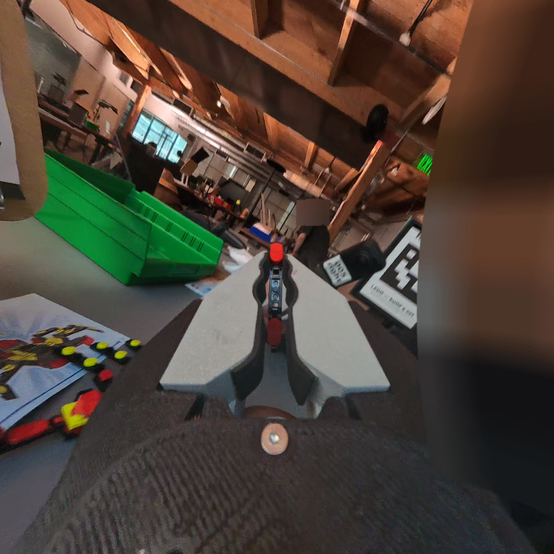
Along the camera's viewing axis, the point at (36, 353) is 17.8 cm out.
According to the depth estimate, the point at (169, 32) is 369.7 cm from the camera.
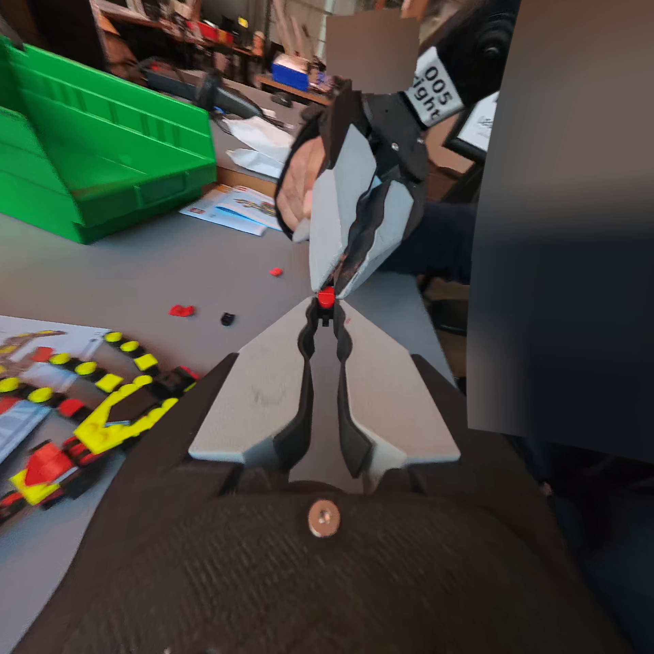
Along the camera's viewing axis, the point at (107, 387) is 15.3 cm out.
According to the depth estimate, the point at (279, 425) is 7.1 cm from the camera.
